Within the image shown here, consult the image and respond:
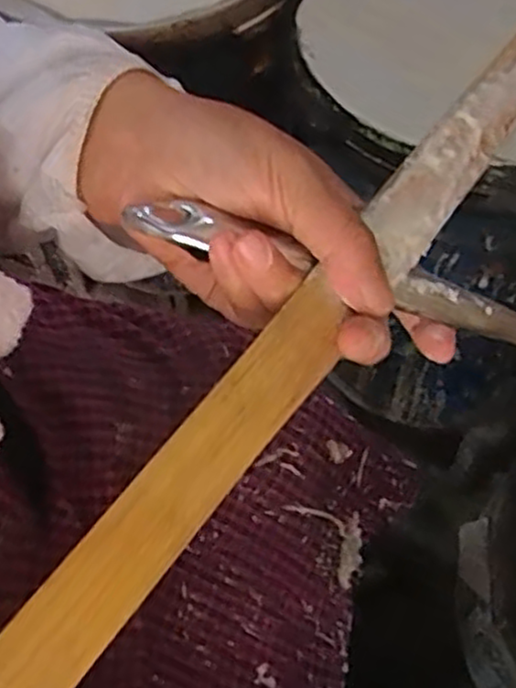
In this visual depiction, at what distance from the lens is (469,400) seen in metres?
0.93

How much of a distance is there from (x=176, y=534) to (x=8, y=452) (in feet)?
0.79

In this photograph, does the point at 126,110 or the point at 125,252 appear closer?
the point at 126,110

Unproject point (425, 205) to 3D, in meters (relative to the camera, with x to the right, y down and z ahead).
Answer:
(0.067, -0.056, 0.294)

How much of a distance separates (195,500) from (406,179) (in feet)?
0.51

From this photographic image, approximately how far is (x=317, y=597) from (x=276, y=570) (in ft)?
0.17

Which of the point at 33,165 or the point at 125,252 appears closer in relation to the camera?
the point at 33,165

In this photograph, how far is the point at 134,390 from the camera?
1.871ft

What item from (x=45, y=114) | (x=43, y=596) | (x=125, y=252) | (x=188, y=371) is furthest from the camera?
(x=188, y=371)

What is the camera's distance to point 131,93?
28.1cm

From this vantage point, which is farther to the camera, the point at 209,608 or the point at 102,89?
the point at 209,608

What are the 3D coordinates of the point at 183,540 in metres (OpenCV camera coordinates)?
(-0.024, 0.062, 0.232)

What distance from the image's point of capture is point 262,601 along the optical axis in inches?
23.82

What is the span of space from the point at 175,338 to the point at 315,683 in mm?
307

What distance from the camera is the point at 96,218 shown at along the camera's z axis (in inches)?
11.99

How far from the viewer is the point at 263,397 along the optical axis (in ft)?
0.81

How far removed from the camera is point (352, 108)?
2.025 ft

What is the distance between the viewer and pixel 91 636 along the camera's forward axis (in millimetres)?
216

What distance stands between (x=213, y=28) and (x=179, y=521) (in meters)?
0.63

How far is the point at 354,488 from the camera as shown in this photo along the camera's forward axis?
666 mm

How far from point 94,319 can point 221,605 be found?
0.25 m

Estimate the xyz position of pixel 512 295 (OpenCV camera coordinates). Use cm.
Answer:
(24.5, -4.7, 71.3)

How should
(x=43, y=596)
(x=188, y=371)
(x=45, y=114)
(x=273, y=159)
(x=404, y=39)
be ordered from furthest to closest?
(x=404, y=39), (x=188, y=371), (x=45, y=114), (x=273, y=159), (x=43, y=596)
